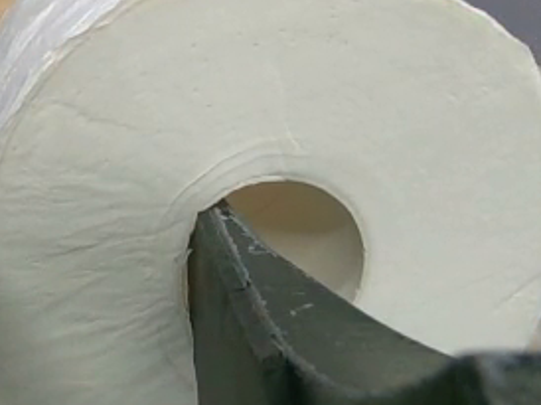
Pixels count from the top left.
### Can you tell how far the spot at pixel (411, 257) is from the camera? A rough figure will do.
6 inches

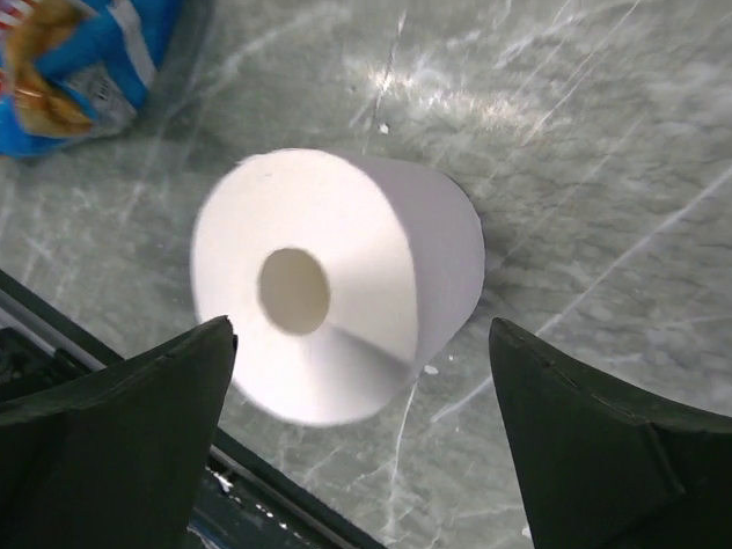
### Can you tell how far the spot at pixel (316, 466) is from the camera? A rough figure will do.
13 inches

